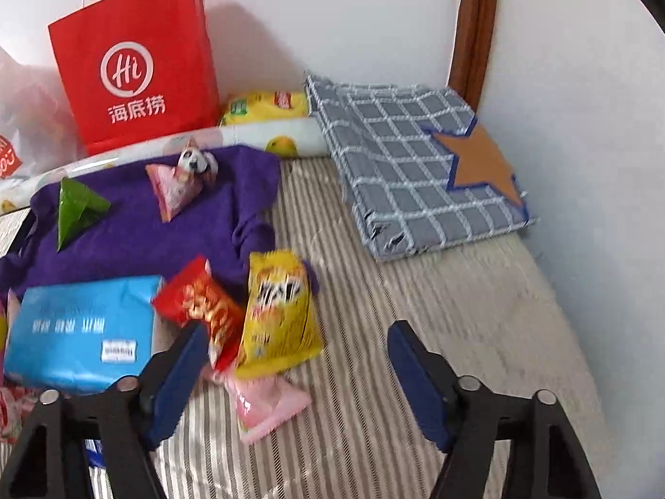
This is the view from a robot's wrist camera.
Question: Would a 2 cm slot accommodate the yellow rice cracker bag near x=282, y=334 widthwise?
Answer: no

